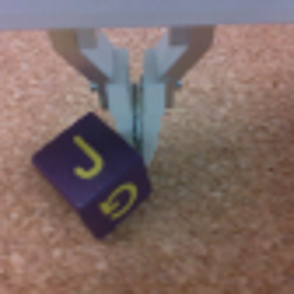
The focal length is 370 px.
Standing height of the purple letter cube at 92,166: 4.1 centimetres
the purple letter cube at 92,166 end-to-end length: 4.4 centimetres
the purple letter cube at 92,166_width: 3.0 centimetres
